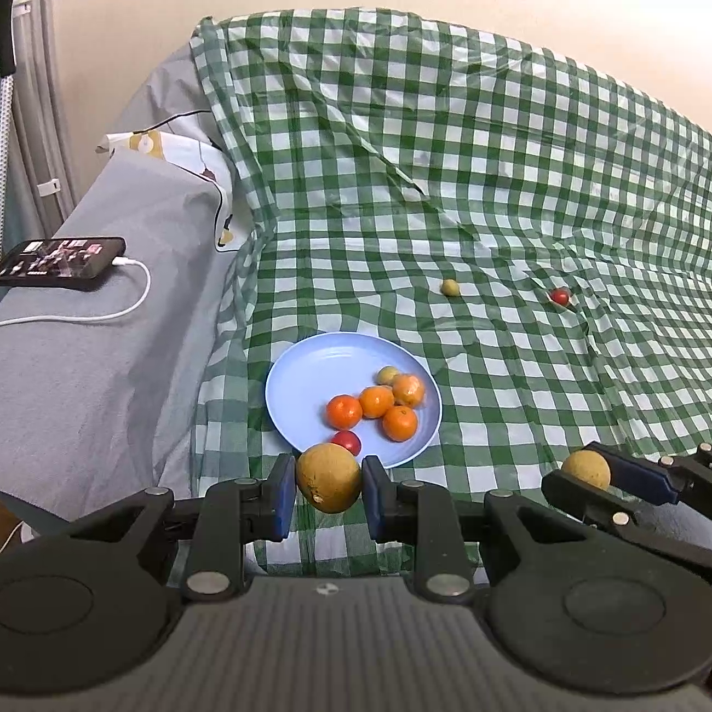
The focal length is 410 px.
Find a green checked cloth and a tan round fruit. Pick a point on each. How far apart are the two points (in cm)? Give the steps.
Green checked cloth: pixel (401, 151), depth ≈ 68.7 cm
Tan round fruit: pixel (328, 470), depth ≈ 13.2 cm
Gap across the image ≈ 45.6 cm
Depth gap = 68.7 - 13.2 = 55.5 cm
Distance = sqrt(gap across the image^2 + depth gap^2) = sqrt(45.6^2 + 55.5^2) = 71.8 cm
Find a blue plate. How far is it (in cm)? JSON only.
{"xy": [321, 367], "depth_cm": 49.4}
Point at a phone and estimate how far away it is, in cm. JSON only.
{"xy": [72, 263], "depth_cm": 33.8}
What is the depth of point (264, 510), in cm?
9.7
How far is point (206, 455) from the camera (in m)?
0.373
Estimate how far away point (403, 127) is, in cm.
65.9
